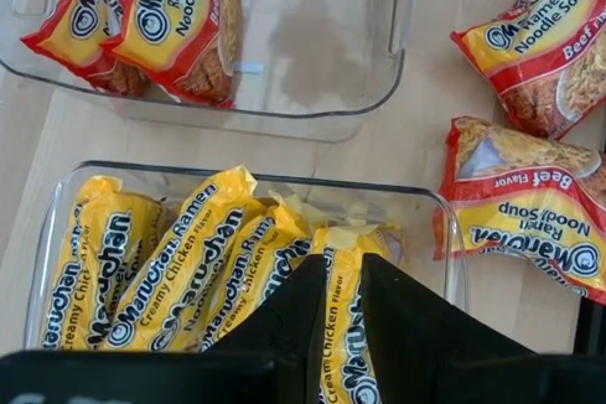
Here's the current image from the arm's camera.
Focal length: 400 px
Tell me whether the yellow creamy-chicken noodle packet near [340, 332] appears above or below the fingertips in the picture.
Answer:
below
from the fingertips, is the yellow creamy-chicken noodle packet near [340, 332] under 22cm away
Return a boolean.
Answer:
true
